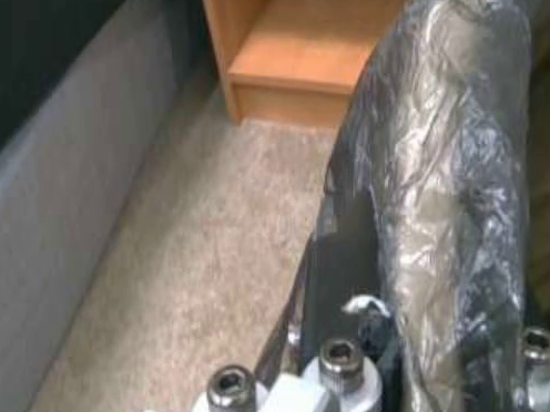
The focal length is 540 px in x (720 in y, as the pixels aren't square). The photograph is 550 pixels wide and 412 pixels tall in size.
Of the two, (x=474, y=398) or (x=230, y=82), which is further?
(x=230, y=82)

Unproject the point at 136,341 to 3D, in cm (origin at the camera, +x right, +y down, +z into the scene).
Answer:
(-15.4, 11.5, 62.8)

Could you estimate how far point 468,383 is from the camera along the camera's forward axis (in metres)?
0.099

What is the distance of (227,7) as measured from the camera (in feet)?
2.465

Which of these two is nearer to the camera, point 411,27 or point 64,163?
point 411,27

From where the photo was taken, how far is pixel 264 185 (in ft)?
2.403

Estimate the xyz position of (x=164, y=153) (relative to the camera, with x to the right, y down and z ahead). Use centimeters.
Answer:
(-15.5, -5.6, 79.8)

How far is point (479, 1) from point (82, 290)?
2.043 feet

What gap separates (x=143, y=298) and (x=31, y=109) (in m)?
0.203

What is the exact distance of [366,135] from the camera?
0.149 m

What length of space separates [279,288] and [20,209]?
0.274 metres

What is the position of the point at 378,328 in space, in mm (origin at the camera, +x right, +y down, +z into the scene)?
(21, 19, 108)

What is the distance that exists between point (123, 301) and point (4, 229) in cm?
16.5

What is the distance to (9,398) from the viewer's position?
56.3 centimetres

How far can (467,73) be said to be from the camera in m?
0.119

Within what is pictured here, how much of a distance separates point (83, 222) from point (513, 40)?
0.604 meters

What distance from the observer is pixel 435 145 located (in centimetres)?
11.5

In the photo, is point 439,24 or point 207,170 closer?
point 439,24

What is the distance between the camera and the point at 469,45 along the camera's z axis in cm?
12.2

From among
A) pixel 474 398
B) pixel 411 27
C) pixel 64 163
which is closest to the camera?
pixel 474 398

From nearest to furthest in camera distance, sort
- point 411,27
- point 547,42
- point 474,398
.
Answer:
point 474,398
point 411,27
point 547,42

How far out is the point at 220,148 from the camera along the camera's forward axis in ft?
2.579

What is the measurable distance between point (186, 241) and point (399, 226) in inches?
23.72
